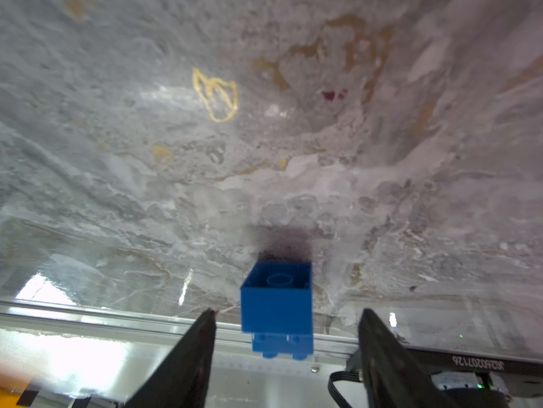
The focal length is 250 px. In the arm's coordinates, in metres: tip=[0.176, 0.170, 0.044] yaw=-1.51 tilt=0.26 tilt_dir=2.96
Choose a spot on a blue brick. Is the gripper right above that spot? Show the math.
Blue brick: at (276, 304)
Going straight down, the gripper lands at: (287, 292)
Error right in the image ≈ -0.005 m
Error up in the image ≈ -0.006 m
Image right, in the arm's axes = (cos(yaw), sin(yaw)) = (cos(-1.51), sin(-1.51)) = (0.061, -0.998)
Image up, in the arm's axes = (-sin(yaw), cos(yaw)) = (0.998, 0.061)
Move = error right · image right + error up · image up = -0.005 · (0.061, -0.998) + (-0.006) · (0.998, 0.061) = (-0.006, 0.005) m
Target = tip + move = (0.176, 0.170) + (-0.006, 0.005) = (0.170, 0.175) m
Distance to move = √((-0.006)² + 0.005²) = 0.008 m
Lined up (within 0.02 m)? 0.008 < 0.02, so yes
